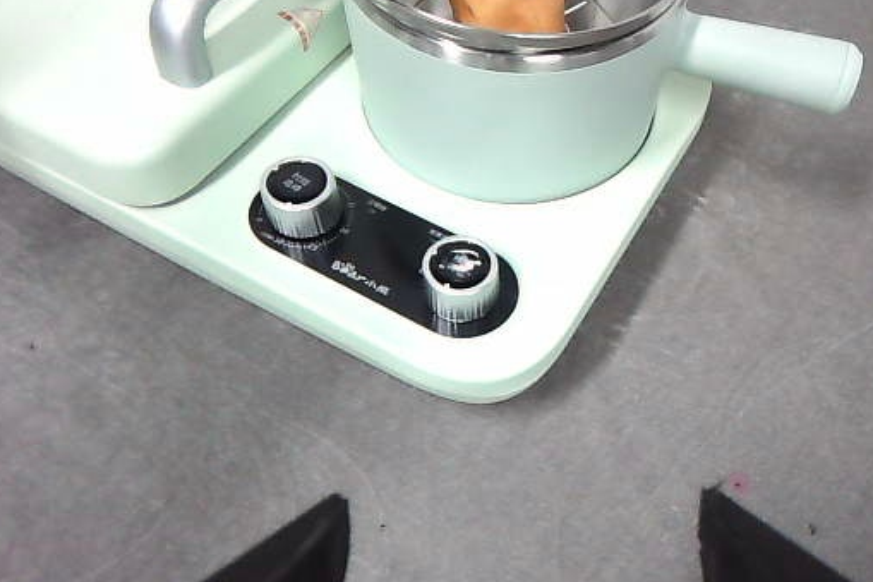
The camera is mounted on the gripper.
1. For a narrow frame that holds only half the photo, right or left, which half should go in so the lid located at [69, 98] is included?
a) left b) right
a
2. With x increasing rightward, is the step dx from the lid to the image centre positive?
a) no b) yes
b
